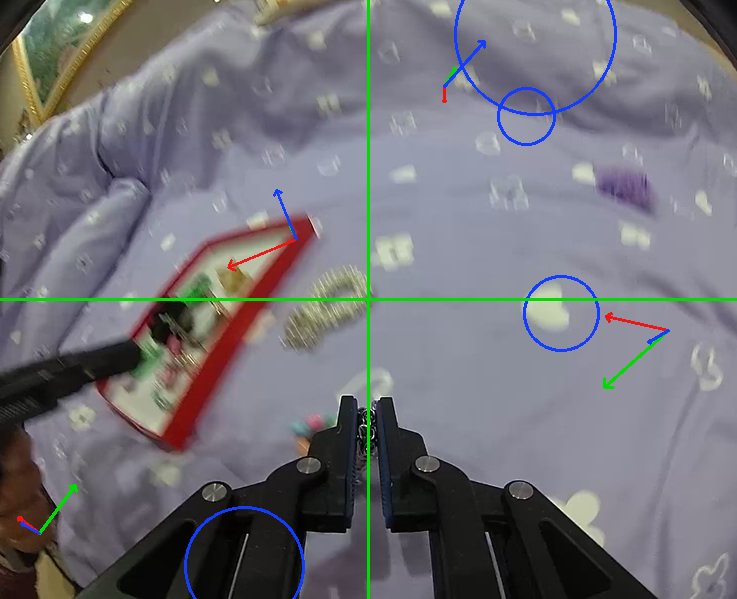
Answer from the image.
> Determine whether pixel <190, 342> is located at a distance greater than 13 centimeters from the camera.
yes
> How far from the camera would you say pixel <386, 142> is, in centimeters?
around 44.6 centimeters
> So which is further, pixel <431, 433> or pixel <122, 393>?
pixel <122, 393>
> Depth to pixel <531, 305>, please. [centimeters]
around 19.8 centimeters
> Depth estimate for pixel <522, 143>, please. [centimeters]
around 35.9 centimeters
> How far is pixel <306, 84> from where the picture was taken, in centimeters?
around 46.2 centimeters
